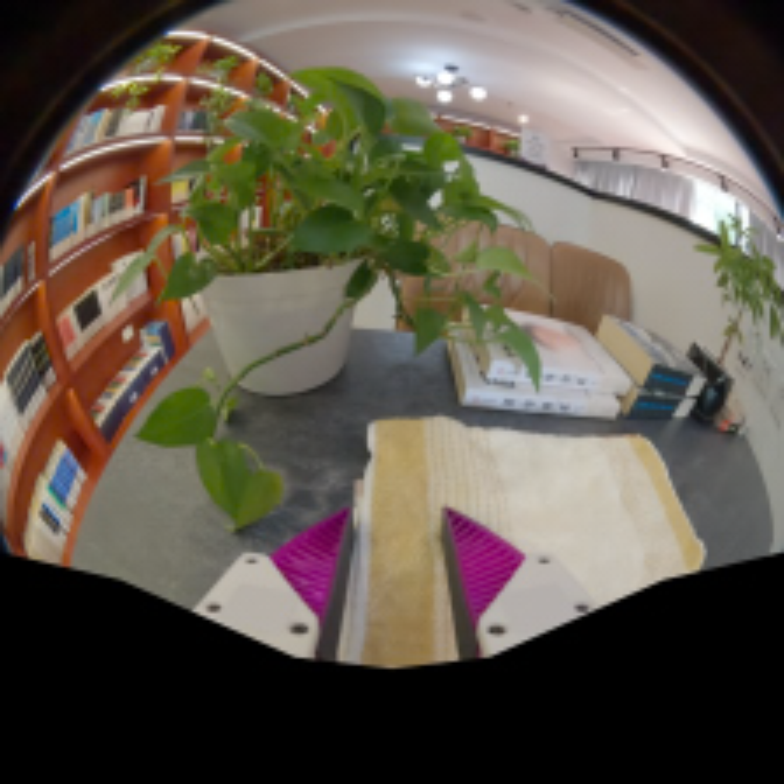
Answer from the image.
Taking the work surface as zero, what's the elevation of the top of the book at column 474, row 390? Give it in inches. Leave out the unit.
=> 1.0
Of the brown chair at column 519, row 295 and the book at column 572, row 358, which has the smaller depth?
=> book
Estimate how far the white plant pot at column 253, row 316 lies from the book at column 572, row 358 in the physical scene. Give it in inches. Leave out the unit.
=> 13.8
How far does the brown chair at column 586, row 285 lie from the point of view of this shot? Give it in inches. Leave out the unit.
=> 32.5
